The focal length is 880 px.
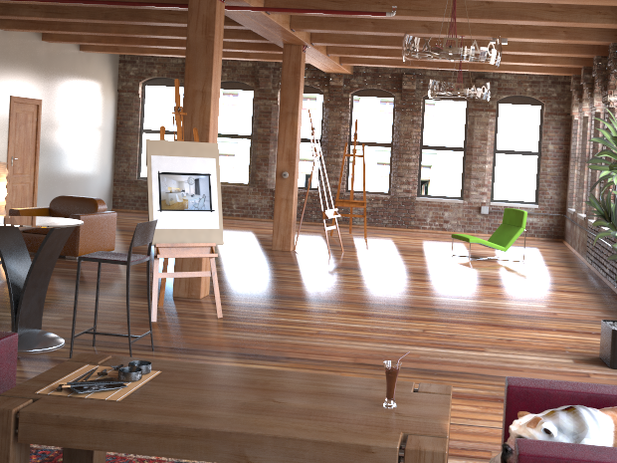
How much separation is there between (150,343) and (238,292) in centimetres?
256

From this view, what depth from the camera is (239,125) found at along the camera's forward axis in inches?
725

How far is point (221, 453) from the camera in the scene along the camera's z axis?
3.26 meters

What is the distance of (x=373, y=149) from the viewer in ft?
58.7

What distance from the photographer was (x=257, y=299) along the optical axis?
9.12 meters

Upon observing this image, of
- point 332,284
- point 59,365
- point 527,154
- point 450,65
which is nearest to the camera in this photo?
point 59,365

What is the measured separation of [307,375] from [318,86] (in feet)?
46.6

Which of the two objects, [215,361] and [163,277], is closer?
[215,361]

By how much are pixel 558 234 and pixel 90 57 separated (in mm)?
9791

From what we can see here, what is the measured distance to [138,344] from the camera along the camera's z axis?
6.94 meters

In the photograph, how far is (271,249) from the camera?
44.1ft

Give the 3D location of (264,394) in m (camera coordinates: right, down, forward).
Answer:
(-0.18, 0.67, 3.72)

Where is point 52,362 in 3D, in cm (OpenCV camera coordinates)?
(-175, 89, 627)

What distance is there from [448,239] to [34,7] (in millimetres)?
8296

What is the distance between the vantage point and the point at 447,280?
36.5ft

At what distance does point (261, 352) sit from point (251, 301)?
7.22ft

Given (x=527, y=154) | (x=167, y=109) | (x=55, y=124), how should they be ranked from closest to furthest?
(x=55, y=124) → (x=527, y=154) → (x=167, y=109)

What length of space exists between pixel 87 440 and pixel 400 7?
7460mm

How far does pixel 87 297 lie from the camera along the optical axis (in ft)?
28.8

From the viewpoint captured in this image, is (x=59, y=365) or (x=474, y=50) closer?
(x=59, y=365)

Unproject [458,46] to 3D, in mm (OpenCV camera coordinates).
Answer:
(1143, -1413, 6602)

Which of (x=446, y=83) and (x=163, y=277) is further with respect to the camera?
(x=446, y=83)

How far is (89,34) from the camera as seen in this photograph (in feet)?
45.3
